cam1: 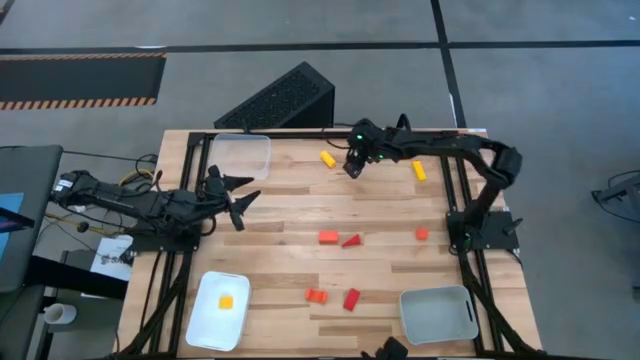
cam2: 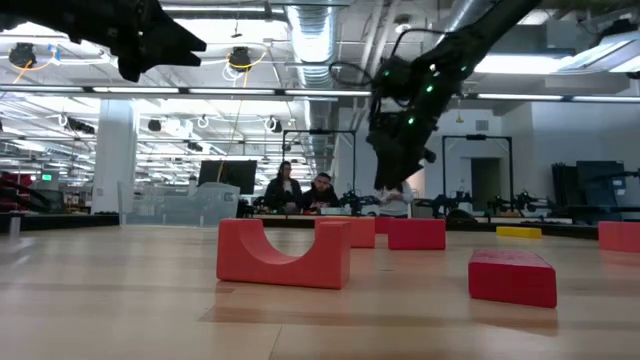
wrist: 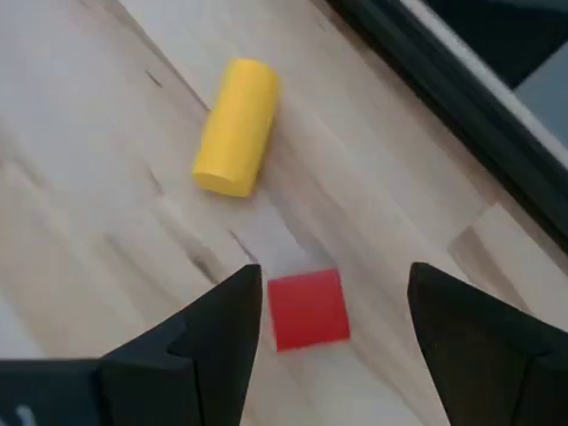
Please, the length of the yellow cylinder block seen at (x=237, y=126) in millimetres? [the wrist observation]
62 millimetres.
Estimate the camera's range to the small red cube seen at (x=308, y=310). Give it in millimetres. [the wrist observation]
152 millimetres.
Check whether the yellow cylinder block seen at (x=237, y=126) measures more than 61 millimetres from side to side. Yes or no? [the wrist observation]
No.
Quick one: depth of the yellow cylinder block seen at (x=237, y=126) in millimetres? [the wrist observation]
164 millimetres.
